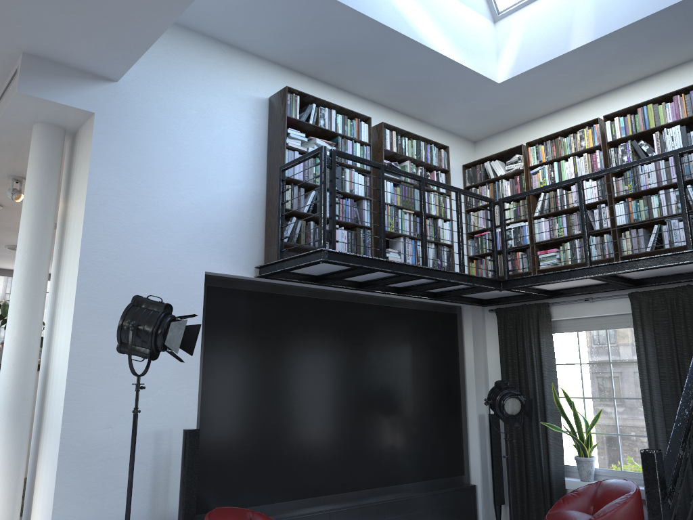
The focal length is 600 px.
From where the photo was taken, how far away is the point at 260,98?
557cm

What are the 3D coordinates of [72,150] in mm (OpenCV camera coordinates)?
(-2219, -691, 4860)

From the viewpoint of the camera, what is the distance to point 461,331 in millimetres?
6952

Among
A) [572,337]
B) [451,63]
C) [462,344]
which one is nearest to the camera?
[451,63]

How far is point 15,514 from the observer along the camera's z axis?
409 cm

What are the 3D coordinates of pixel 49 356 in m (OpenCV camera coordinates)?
(-2.20, 0.89, 4.45)

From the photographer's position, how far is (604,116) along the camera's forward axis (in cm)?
601

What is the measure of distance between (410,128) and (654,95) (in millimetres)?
2508

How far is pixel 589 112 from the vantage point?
647 centimetres

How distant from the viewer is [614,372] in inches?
235

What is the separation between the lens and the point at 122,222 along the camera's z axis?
14.8 feet

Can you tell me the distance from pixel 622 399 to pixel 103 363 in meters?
4.75

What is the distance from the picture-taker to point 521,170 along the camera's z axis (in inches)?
265

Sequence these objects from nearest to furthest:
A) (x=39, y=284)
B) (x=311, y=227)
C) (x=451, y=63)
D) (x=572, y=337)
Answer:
(x=39, y=284)
(x=311, y=227)
(x=451, y=63)
(x=572, y=337)

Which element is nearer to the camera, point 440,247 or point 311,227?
point 311,227

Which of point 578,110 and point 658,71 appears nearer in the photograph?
point 658,71

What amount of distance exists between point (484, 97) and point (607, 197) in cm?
165

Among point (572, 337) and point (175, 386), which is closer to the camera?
point (175, 386)

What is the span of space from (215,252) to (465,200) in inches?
136

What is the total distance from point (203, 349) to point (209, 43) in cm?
266

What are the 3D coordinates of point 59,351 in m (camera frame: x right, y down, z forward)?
(-2.05, 0.82, 4.28)

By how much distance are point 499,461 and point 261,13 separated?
16.7ft

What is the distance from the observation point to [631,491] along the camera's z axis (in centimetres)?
507
